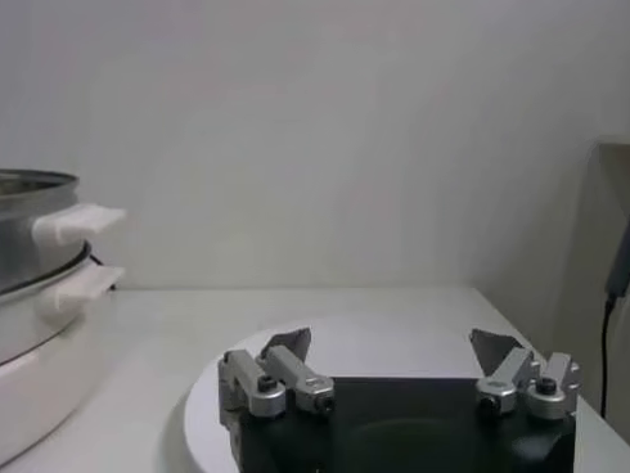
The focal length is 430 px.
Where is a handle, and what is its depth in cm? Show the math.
Pixel: (66, 226)
Edge pixels: (33, 238), (118, 209)
Size in the image = sqrt((118 - 33)**2 + (238 - 209)**2) = 90 px
Actual size ~ 7.6 cm
Distance = focal length * actual size / size in the image = 430 * 7.6 / 90 = 36.3 cm
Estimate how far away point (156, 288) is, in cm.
68.9
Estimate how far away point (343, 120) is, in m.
0.66
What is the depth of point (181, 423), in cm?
39.6
